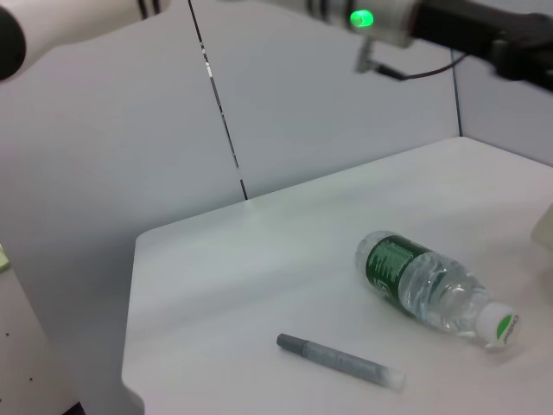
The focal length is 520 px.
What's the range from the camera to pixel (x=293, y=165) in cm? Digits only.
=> 91.7
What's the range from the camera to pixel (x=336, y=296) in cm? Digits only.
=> 56.1
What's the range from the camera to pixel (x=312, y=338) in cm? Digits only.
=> 50.4
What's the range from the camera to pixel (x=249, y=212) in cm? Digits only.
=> 84.8
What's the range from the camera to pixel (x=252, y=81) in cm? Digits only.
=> 84.7
